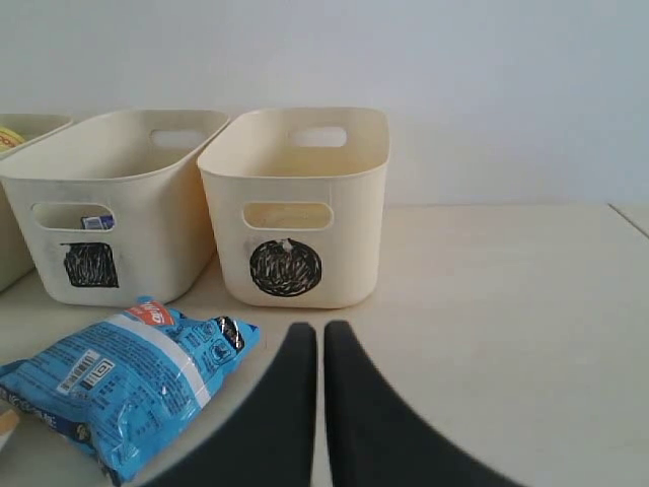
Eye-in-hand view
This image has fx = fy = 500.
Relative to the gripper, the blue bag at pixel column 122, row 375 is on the left.
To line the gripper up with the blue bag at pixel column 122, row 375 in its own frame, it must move 141 millimetres down.
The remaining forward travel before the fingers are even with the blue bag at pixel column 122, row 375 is 179 millimetres.
